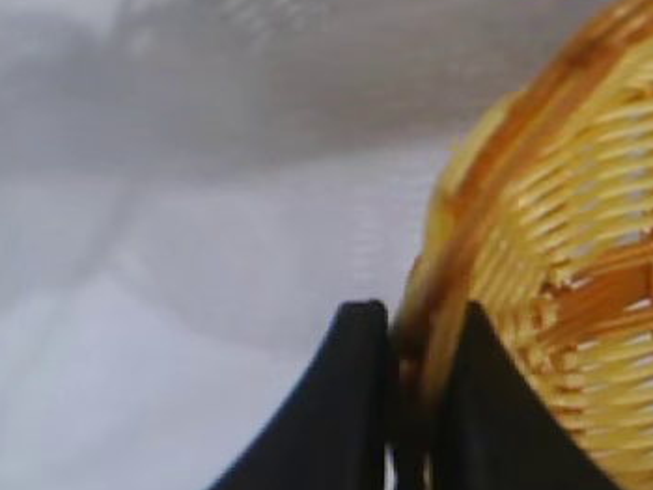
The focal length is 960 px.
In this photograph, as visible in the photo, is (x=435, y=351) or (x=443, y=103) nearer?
(x=435, y=351)

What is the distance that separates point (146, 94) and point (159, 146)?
1.2 centimetres

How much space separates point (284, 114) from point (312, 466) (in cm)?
13.9

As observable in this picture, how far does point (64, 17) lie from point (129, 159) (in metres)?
0.032

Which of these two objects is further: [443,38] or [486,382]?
[443,38]

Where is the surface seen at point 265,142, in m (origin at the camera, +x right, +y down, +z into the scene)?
(-0.014, -0.023, 0.216)

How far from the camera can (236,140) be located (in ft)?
0.698

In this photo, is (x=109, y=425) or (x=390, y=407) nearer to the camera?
(x=390, y=407)

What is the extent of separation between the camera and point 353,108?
0.730 feet

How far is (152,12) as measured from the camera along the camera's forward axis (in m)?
0.194

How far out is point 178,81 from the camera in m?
0.202

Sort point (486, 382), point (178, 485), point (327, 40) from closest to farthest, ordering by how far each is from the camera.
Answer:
point (486, 382), point (327, 40), point (178, 485)

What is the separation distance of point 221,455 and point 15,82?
0.337ft

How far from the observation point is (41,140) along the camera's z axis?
0.195 m

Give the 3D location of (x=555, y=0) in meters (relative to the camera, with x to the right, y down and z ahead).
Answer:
(0.058, -0.062, 0.236)

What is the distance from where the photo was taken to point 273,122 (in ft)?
0.705

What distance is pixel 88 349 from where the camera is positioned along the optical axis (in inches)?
8.48

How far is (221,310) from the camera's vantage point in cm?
22.7

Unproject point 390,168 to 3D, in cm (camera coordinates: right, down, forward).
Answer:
(1.6, -1.9, 23.3)

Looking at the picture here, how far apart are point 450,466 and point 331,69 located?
5.69 inches

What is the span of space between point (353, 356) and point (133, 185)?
0.113 metres

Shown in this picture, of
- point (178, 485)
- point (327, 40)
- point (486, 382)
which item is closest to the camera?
point (486, 382)

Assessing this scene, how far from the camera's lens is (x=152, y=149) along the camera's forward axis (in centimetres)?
20.5
